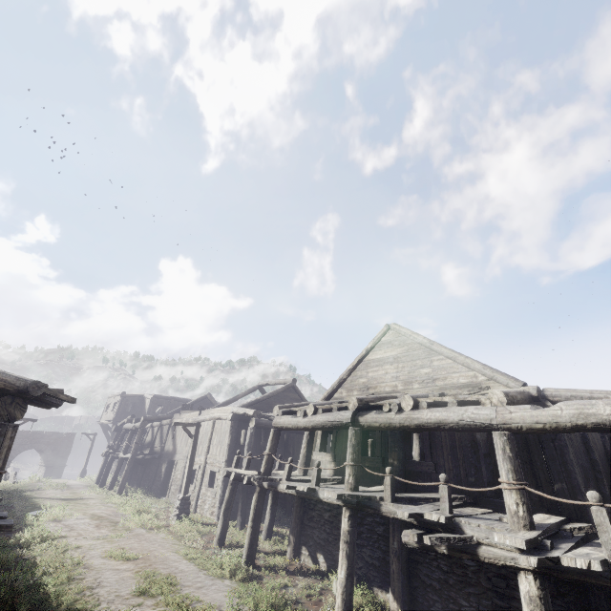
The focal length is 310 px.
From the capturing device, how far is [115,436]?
28.0 metres

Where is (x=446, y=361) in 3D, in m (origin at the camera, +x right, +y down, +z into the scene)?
(4.89, 1.94, 10.62)

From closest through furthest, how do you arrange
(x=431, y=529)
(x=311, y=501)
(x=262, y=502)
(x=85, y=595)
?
(x=431, y=529)
(x=85, y=595)
(x=262, y=502)
(x=311, y=501)

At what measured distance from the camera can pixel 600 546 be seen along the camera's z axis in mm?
5555

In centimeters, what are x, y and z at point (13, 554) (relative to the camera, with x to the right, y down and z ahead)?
(-949, 809, 994)

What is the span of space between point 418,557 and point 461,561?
1.28 m

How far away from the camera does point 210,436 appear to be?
20.0 meters

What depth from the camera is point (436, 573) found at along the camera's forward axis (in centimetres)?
839

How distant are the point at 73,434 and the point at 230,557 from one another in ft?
132

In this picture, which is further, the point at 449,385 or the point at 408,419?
the point at 449,385

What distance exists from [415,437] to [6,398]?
592 inches

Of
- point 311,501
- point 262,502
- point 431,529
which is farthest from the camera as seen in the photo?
point 311,501

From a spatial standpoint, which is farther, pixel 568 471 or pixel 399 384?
pixel 399 384

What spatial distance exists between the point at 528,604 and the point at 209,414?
63.7 feet

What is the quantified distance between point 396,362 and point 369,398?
262 cm

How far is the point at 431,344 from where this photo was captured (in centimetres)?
1121

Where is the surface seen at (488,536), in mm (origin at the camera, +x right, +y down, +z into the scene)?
(3579, 4513, 5980)

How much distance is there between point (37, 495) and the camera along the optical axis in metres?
19.4

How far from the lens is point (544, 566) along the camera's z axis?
5.24 metres

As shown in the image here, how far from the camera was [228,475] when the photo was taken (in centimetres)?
1350

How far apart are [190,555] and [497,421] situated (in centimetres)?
1139

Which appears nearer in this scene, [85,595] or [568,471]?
[568,471]

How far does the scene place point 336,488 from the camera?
9.70 meters
